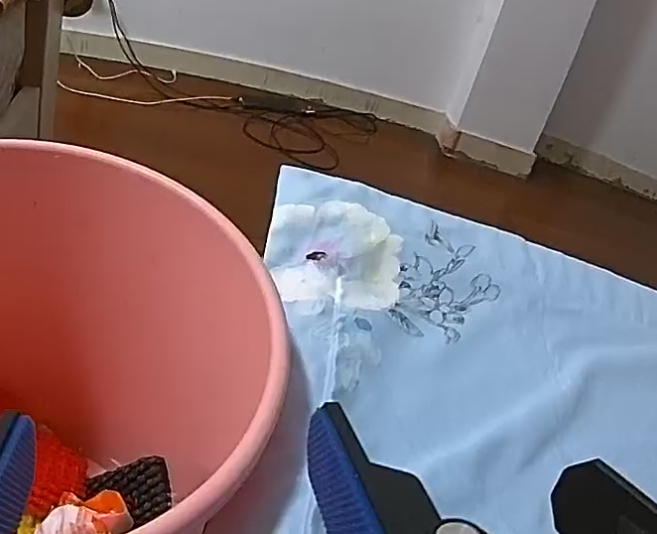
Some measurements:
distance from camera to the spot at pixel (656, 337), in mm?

387

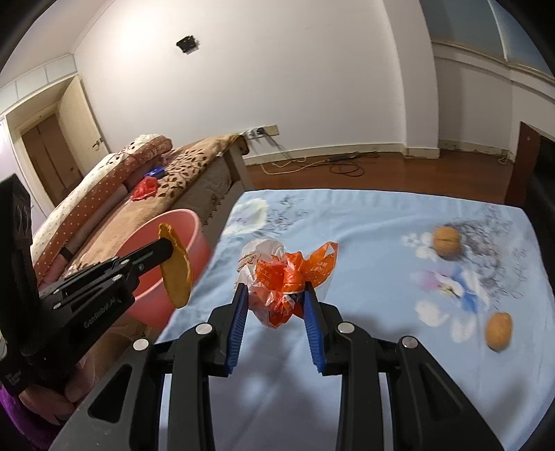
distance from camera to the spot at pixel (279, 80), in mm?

1267

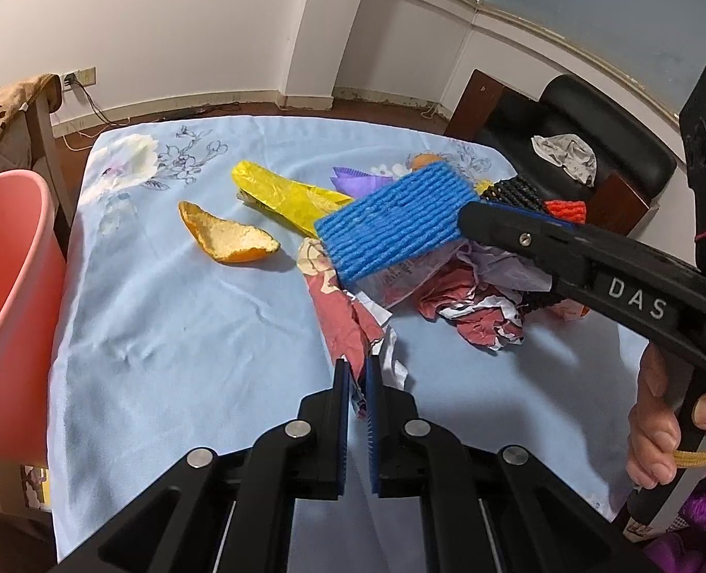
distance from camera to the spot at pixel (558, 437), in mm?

169

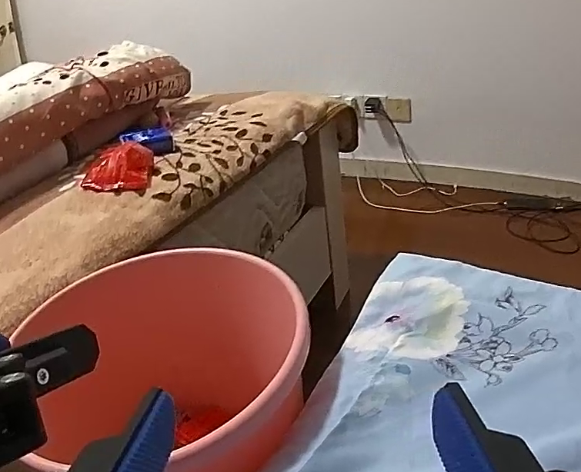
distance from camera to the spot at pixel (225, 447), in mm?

212

